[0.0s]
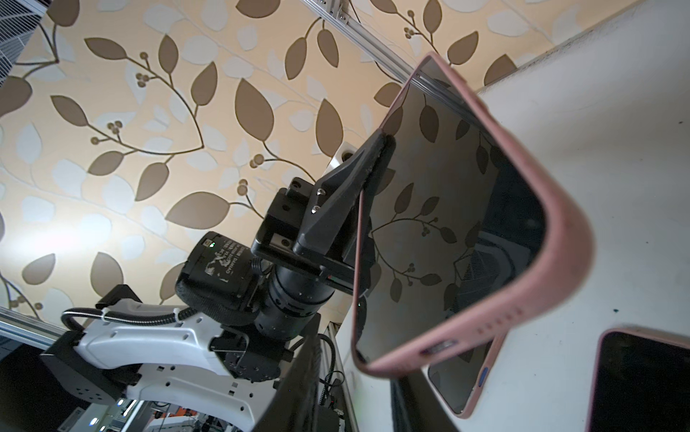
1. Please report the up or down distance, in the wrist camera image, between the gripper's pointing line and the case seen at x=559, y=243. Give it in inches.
2.6 in up
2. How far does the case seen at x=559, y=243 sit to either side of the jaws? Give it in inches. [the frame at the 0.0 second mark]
1.3 in right
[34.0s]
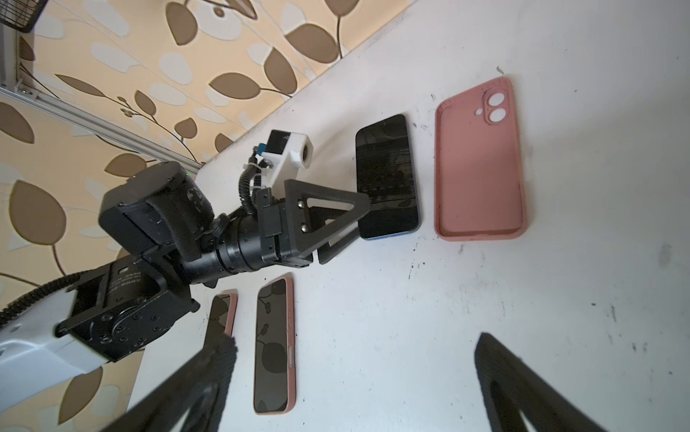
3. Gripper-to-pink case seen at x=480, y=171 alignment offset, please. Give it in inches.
4.8 in right and 0.6 in up
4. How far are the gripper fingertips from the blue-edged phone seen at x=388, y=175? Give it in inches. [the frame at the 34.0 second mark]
8.6 in
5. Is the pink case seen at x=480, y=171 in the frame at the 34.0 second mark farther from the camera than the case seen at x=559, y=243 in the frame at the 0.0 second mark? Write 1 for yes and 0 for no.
1
